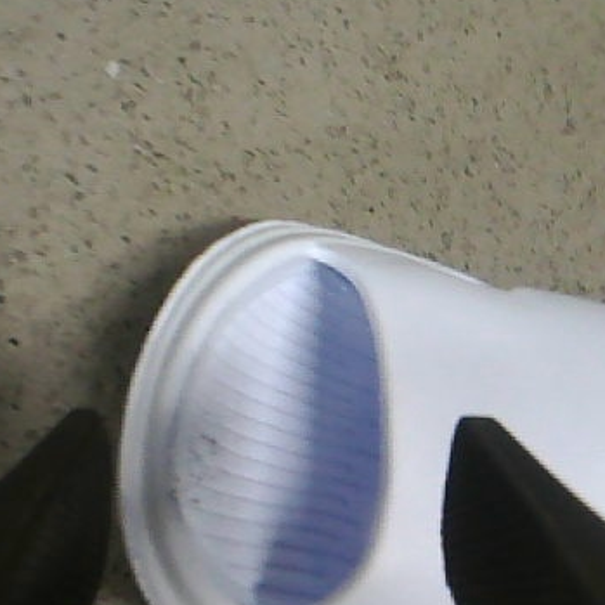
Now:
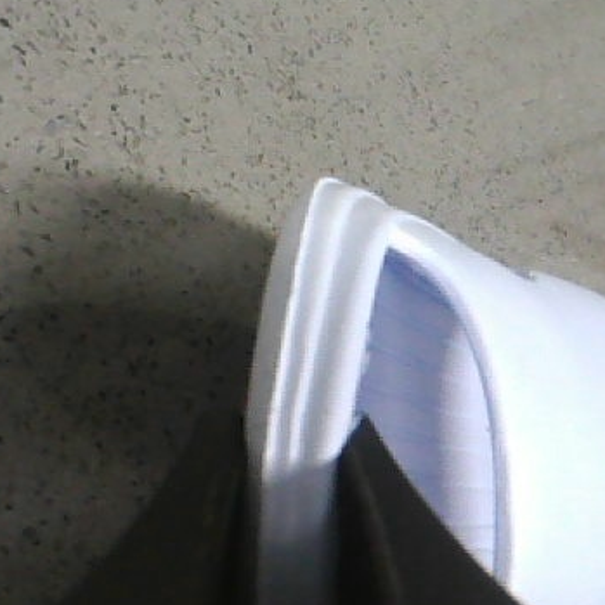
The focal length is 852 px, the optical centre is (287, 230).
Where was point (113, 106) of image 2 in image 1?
[185, 62]
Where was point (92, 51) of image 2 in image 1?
[172, 9]
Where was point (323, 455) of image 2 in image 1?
moved
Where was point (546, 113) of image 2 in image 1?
out of view
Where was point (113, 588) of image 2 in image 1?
on the gripper
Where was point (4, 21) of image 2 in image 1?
out of view
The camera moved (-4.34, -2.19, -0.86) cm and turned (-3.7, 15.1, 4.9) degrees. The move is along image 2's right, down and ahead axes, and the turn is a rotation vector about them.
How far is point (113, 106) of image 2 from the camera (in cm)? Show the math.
Same point in image 1: (185, 62)
Lens distortion: small
Corrected for the turn = (185, 62) rotated by (3.7, -15.1, -4.9) degrees = (-78, 10)
Shift in x = -78 − 113 = -191 px
Pixels from centre = -78 − 287 = -365 px
Depth = (focal length × move right − pixels from centre × move ahead) / shift = (852 × (-4.34) − (-365) × (-0.86)) / (-191) = (-3697.68 − 313.9) / (-191) = -4011.58 / (-191) = 21.0 cm
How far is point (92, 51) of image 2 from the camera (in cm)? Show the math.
Same point in image 1: (172, 9)
Lens distortion: small
Corrected for the turn = (172, 9) rotated by (3.7, -15.1, -4.9) degrees = (-99, -49)
Shift in x = -99 − 92 = -191 px
Pixels from centre = -99 − 287 = -386 px
Depth = (focal length × move right − pixels from centre × move ahead) / shift = (852 × (-4.34) − (-386) × (-0.86)) / (-191) = (-3697.68 − 331.96) / (-191) = -4029.64 / (-191) = 21.1 cm
